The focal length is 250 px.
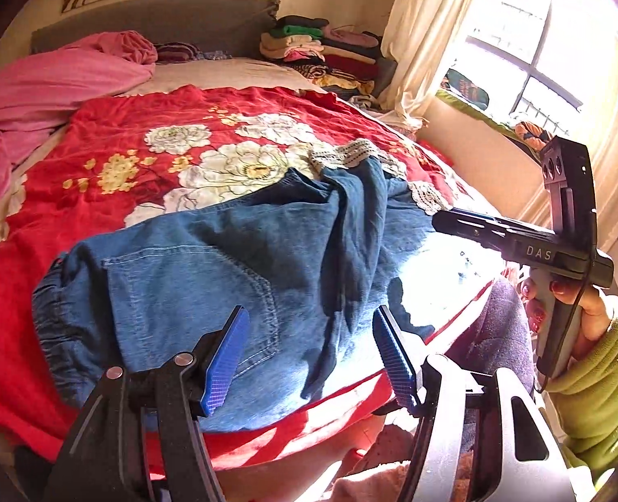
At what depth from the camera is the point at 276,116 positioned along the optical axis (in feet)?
1.538

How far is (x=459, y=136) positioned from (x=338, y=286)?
1854 millimetres

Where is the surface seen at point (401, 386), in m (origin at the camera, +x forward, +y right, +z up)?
(0.073, 0.032, -0.047)

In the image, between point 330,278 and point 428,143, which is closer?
point 330,278

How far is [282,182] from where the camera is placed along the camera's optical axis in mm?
238

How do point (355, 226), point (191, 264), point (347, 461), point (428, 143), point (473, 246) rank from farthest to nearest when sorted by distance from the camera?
point (428, 143), point (347, 461), point (473, 246), point (355, 226), point (191, 264)

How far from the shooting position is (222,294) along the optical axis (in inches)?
6.64

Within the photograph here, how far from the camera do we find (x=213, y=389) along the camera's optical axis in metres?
0.070

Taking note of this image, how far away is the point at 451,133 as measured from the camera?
148.6 cm

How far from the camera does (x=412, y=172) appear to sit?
42.6 cm

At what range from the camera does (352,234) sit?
0.242m

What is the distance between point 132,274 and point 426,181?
478mm

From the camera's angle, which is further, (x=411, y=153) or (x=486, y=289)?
(x=411, y=153)

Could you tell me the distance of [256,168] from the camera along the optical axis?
0.310 metres

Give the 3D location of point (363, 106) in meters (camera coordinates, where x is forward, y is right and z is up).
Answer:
(1.552, 0.394, 1.042)

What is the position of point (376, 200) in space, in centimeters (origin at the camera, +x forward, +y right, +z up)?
(27.1, 7.6, 5.7)

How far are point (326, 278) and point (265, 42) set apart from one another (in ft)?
7.026

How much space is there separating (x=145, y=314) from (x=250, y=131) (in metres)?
0.354

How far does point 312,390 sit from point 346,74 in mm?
2040

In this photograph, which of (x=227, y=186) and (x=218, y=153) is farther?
(x=218, y=153)

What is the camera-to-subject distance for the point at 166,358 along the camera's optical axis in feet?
0.387

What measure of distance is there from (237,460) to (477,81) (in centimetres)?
263.3

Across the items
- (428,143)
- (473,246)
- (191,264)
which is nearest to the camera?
(191,264)
